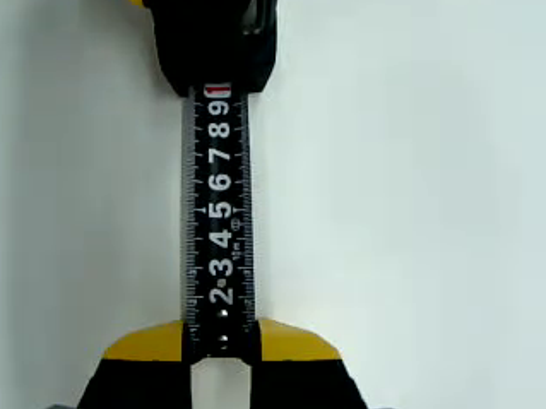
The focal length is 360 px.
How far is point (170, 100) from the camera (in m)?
0.15
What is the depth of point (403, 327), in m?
0.12
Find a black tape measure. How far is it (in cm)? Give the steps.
Pixel: (218, 248)
Endpoints: (185, 222), (252, 222)
Size in pixels = 252 - 185 = 67 px
Physical size ~ 2.3 cm
Depth = focal length * physical size / size in pixels = 360 * 2.3 / 67 = 12.4 cm
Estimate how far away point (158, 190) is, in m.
0.14
